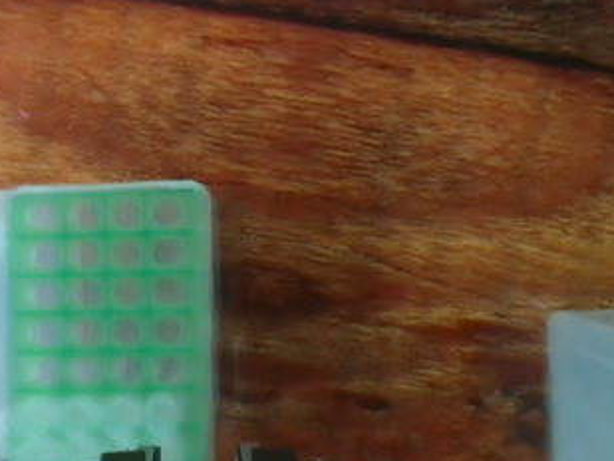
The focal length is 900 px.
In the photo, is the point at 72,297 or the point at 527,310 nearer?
the point at 72,297

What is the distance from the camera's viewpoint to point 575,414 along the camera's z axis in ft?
1.612

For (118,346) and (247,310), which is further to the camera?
(247,310)

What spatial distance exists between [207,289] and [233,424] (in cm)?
15.8

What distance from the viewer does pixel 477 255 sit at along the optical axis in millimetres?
527

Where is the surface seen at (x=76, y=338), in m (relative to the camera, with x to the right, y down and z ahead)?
(-0.098, 0.046, 0.375)

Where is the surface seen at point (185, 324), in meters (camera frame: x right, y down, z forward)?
(-0.051, 0.040, 0.379)

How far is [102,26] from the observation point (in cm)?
50.8

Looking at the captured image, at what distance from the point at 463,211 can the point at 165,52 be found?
7.64 inches

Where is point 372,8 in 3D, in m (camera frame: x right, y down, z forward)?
(0.037, -0.127, 0.519)

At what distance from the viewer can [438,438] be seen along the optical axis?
52.8cm

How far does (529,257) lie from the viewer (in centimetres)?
52.9

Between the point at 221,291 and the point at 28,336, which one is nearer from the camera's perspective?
the point at 28,336

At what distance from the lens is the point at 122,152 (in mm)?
510

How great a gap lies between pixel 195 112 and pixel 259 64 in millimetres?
46

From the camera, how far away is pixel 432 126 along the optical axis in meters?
0.523

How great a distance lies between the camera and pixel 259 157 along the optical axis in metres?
0.516

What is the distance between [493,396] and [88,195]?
10.78 inches

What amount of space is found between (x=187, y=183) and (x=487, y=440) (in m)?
0.253

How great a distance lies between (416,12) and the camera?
0.521m
